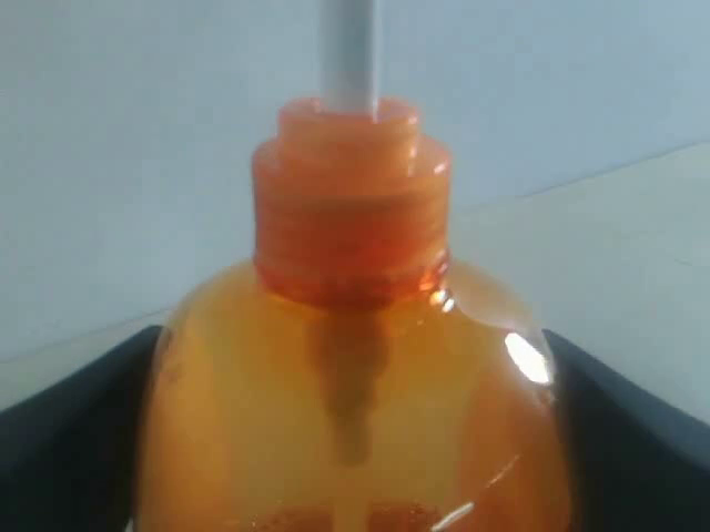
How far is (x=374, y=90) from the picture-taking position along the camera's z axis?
0.486 m

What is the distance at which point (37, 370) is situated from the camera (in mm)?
395

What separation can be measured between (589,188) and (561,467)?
2.226ft

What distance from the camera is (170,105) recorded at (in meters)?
0.392

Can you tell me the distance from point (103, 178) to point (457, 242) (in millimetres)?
342

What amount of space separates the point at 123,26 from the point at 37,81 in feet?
0.209

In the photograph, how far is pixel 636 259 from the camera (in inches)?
21.08

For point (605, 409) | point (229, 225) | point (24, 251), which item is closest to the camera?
point (605, 409)

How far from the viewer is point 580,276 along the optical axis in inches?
20.00

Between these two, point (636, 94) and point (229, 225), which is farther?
point (636, 94)

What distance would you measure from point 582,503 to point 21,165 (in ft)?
1.253

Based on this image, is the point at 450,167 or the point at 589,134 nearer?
the point at 450,167

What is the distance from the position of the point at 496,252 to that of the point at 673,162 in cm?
41.8

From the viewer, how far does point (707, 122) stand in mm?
833

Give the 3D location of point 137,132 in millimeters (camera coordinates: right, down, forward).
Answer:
(-152, -76, 387)

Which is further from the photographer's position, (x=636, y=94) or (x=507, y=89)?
(x=636, y=94)

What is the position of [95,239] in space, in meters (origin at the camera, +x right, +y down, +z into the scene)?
(-0.189, 0.000, 0.405)

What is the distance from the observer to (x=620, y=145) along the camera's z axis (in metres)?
0.736

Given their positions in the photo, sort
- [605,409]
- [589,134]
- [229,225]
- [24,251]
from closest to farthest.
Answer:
[605,409], [24,251], [229,225], [589,134]

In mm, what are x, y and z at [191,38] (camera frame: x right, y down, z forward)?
(-112, -140, 380)

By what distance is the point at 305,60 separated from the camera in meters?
0.435

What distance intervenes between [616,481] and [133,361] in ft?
0.250

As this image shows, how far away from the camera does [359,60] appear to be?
0.465 meters
